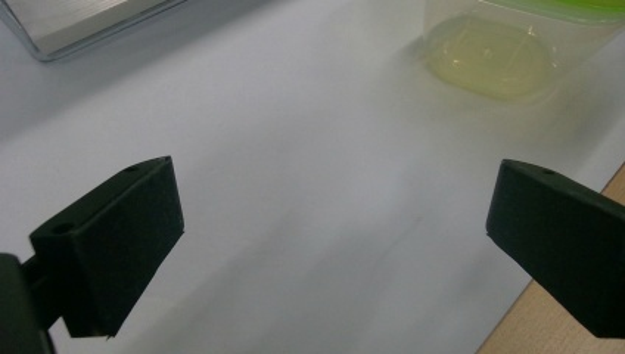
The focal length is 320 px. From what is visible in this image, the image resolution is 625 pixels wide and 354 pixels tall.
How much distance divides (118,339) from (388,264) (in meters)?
0.10

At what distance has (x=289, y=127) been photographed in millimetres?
161

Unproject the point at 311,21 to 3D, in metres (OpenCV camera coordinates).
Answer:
(-0.001, -0.099, 0.203)

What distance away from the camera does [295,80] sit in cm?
17.8

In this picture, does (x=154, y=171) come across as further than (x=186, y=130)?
No

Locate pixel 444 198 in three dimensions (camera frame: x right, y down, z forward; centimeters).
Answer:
(5.8, 0.9, 14.2)

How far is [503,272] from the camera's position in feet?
0.41

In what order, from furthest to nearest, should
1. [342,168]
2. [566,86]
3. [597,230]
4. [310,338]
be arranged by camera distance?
1. [566,86]
2. [342,168]
3. [310,338]
4. [597,230]

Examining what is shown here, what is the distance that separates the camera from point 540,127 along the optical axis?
0.16 m

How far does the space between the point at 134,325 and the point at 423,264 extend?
111 mm

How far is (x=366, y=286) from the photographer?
12.3cm

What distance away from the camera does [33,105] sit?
17.0 centimetres

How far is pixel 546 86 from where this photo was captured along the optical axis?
17.5 centimetres

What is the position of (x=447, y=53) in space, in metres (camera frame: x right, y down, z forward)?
(0.079, -0.073, 0.187)

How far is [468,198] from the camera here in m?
0.14

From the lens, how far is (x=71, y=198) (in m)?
0.14

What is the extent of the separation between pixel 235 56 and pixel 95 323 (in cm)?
16.0

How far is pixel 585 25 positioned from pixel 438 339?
21.5 centimetres

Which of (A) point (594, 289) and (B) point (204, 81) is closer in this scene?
(A) point (594, 289)

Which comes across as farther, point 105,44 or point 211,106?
point 105,44

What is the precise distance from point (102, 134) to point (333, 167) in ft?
0.39

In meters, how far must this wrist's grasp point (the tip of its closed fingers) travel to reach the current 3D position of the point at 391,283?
0.05

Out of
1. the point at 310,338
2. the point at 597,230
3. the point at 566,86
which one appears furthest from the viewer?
the point at 566,86

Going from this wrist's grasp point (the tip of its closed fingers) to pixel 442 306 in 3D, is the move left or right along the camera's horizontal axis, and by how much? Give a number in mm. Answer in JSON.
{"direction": "right", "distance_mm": 39}

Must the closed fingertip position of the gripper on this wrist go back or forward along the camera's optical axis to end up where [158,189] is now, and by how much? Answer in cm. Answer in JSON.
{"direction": "back", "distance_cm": 3.4}

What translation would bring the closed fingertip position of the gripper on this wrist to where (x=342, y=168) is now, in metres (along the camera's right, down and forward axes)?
(0.004, -0.006, 0.038)

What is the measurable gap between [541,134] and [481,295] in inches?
3.61
